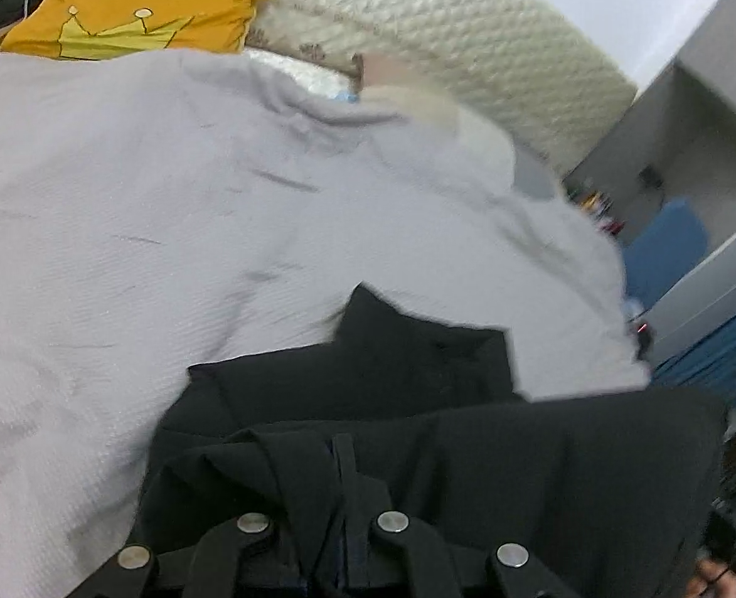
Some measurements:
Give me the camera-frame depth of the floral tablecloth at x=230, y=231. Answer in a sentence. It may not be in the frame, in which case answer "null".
null
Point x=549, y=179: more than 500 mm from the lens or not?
yes
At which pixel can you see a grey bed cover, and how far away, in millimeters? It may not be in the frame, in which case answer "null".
x=73, y=236, 289 mm
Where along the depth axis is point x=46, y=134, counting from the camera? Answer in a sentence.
Its depth is about 316 mm.
